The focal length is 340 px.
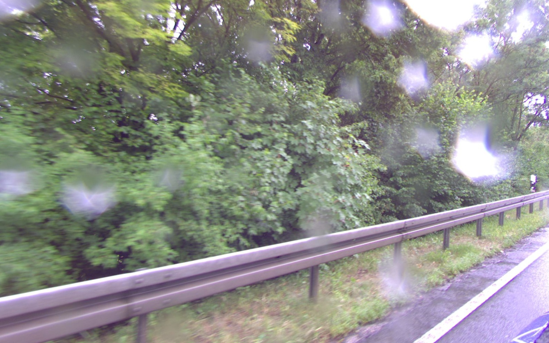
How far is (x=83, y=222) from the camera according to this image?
4.03 m

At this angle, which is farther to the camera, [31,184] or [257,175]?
[257,175]

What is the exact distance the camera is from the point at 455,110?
39.1ft

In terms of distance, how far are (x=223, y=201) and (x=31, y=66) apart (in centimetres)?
328

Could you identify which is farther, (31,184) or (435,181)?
(435,181)

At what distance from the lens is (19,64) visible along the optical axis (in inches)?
171

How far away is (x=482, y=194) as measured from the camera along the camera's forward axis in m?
10.9

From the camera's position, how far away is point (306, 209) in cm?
495

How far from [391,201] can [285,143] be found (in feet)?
13.3

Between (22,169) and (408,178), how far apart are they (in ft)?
28.1

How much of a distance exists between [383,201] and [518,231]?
9.35 feet

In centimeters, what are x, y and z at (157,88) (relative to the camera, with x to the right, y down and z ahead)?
(-243, -165, 690)

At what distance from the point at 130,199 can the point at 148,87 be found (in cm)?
452

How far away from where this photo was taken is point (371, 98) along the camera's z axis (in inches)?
375

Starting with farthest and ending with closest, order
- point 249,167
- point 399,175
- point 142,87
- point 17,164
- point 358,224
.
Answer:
point 399,175
point 142,87
point 358,224
point 249,167
point 17,164

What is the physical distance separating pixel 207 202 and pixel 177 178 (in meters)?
0.55

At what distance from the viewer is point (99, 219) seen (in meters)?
3.77

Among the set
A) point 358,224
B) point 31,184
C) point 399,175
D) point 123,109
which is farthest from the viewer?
point 399,175

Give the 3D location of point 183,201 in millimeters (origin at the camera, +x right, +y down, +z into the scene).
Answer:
(-951, 299, 3510)

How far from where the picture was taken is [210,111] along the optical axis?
19.5ft

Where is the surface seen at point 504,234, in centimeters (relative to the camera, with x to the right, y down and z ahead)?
(501, 134, 787)

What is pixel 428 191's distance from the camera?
9.56 m

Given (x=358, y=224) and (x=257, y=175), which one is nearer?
(x=257, y=175)
